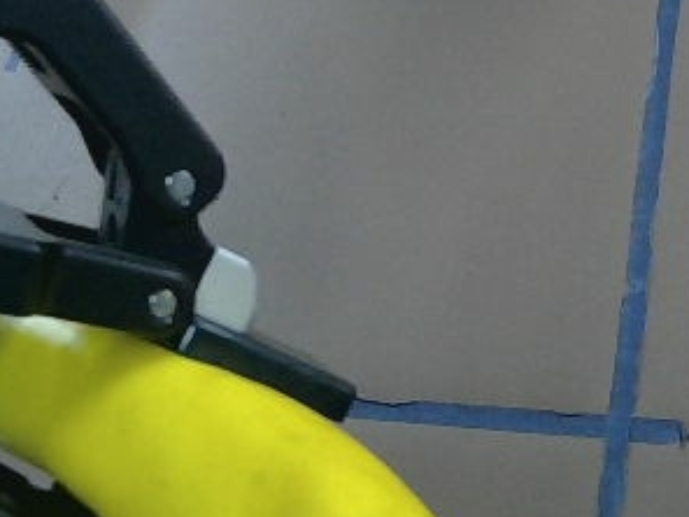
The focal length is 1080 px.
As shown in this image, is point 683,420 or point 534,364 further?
point 534,364

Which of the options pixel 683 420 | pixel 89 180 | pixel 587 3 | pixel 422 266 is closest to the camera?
pixel 683 420

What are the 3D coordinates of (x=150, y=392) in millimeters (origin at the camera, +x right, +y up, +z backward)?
(-29, -20, -158)

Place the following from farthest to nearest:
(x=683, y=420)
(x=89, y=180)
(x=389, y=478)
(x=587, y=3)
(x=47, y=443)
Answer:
(x=89, y=180), (x=587, y=3), (x=683, y=420), (x=47, y=443), (x=389, y=478)

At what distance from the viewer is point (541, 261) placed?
45.7cm

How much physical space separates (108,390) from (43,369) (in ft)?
0.051

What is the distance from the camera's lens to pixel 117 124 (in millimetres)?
158

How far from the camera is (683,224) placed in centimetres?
44.1

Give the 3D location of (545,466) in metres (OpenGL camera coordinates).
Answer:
(0.077, -0.080, -0.409)

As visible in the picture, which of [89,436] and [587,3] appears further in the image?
[587,3]

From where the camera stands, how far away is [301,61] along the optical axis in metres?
0.574

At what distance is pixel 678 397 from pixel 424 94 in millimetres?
201

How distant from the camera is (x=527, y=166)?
484 mm

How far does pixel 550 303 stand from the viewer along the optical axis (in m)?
0.444

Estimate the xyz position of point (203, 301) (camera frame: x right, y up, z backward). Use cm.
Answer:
(-2.3, -0.7, -17.1)

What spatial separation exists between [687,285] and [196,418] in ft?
1.036

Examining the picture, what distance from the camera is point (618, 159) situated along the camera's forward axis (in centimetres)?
46.8

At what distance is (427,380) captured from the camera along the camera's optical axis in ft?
1.468

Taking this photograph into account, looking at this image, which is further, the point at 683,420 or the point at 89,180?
the point at 89,180

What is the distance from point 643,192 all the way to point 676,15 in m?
0.094

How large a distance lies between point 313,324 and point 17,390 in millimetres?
314

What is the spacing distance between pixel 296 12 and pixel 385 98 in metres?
0.092

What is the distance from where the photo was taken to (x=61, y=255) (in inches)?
5.97
